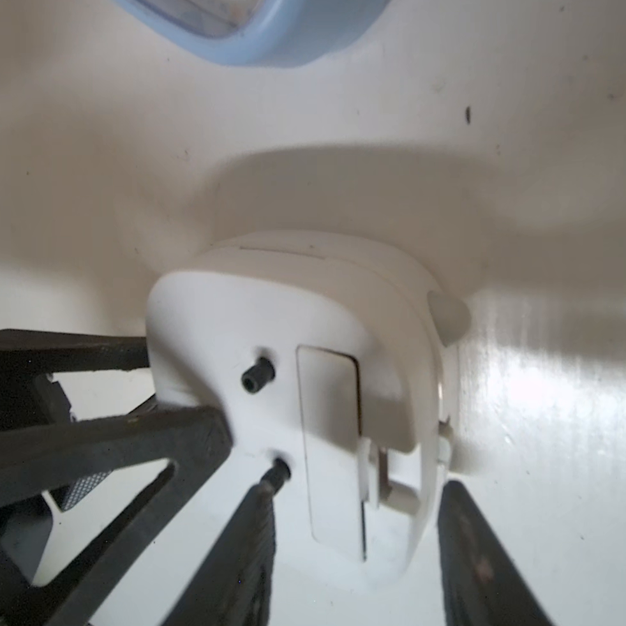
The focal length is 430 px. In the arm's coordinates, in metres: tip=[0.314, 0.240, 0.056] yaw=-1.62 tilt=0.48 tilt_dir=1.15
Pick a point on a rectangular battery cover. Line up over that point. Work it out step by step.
Rectangular battery cover: pixel (328, 453)
Spot straight below the gripper: (372, 471)
Gap right in the picture ≈ -0.012 m
Gap up in the picture ≈ 0.001 m
Picture right, in the arm's axes = (cos(yaw), sin(yaw)) = (cos(-1.62), sin(-1.62)) = (-0.049, -0.999)
Picture up, in the arm's axes = (-sin(yaw), cos(yaw)) = (0.999, -0.049)
Move = gap right × picture right + gap up × picture up = -0.012 × (-0.049, -0.999) + 0.001 × (0.999, -0.049) = (0.002, 0.012) m
New position = tip + move = (0.314, 0.240) + (0.002, 0.012) = (0.316, 0.252) m
Length of the move = √(0.002² + 0.012²) = 0.012 m
Lined up already (within 0.02 m)? 0.012 < 0.02, so yes
